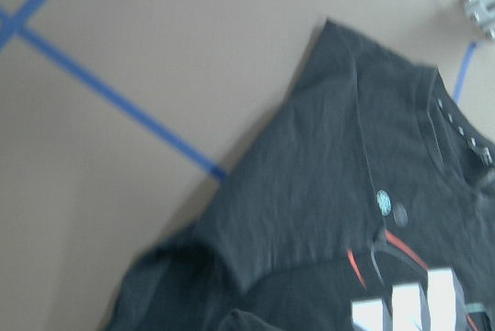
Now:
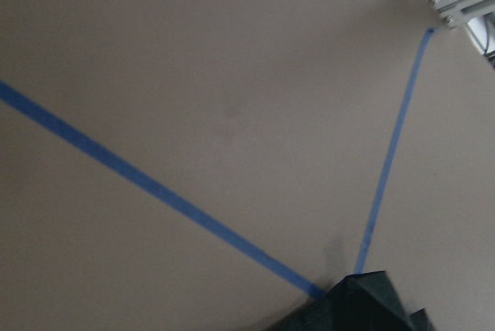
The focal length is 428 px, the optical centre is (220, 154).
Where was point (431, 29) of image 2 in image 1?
[474, 43]
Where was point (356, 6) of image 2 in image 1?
[401, 25]
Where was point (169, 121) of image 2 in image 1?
[245, 123]
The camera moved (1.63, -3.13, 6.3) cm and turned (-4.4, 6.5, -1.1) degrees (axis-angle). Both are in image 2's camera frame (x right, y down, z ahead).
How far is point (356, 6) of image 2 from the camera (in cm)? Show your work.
Match in image 1: (401, 25)
Lens distortion: small
With the camera's turn undone = (401, 25) rotated by (4.4, -6.5, 1.1) degrees = (353, -3)
Disparity in y = -3 - 6 = -9 px, too small to triangulate
Depth by eye: about 43.5 cm
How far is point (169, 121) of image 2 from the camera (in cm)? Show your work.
Match in image 1: (245, 123)
Lens distortion: small
With the camera's turn undone = (245, 123) rotated by (4.4, -6.5, 1.1) degrees = (197, 90)
Disparity in y = 90 - 121 = -31 px
Pixels from centre = 90 - 154 = -64 px
Depth = (focal length * move down - pixels from centre * move ahead) / disparity = (428 * (-3.13) - (-64) * 6.3) / (-31) = (-1339.64 - (-403.2)) / (-31) = -936.44 / (-31) = 30.2 cm
